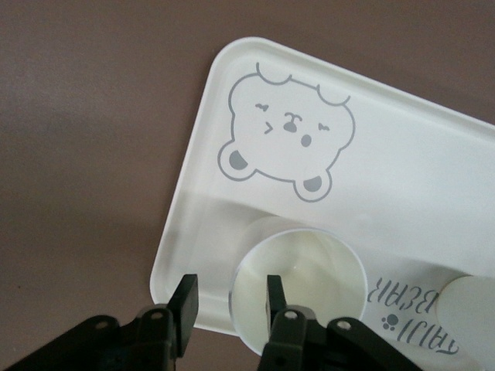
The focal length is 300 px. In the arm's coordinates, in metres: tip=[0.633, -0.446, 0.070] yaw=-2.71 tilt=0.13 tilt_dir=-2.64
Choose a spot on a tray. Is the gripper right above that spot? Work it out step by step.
Tray: at (302, 139)
Spot straight below the gripper: (229, 291)
Gap right in the picture ≈ 0.062 m
Gap up in the picture ≈ 0.095 m
Picture right, in the arm's axes = (cos(yaw), sin(yaw)) = (cos(-2.71), sin(-2.71)) = (-0.908, -0.418)
Picture up, in the arm's axes = (-sin(yaw), cos(yaw)) = (0.418, -0.908)
Move = gap right * picture right + gap up * picture up = 0.062 * (-0.908, -0.418) + 0.095 * (0.418, -0.908) = (-0.017, -0.112) m
Target = tip + move = (0.633, -0.446) + (-0.017, -0.112) = (0.616, -0.558) m
Length of the move = sqrt((-0.017)^2 + (-0.112)^2) = 0.113 m
Lined up (within 0.02 m)? 0.113 >= 0.02, so no
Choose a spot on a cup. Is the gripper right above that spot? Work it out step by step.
Cup: at (320, 270)
Spot straight below the gripper: (229, 291)
Gap right in the picture ≈ 0.070 m
Gap up in the picture ≈ -0.004 m
Picture right, in the arm's axes = (cos(yaw), sin(yaw)) = (cos(-2.71), sin(-2.71)) = (-0.908, -0.418)
Picture up, in the arm's axes = (-sin(yaw), cos(yaw)) = (0.418, -0.908)
Move = gap right * picture right + gap up * picture up = 0.070 * (-0.908, -0.418) + (-0.004) * (0.418, -0.908) = (-0.065, -0.026) m
Target = tip + move = (0.633, -0.446) + (-0.065, -0.026) = (0.568, -0.472) m
Length of the move = sqrt((-0.065)^2 + (-0.026)^2) = 0.070 m
Lined up (within 0.02 m)? 0.070 >= 0.02, so no
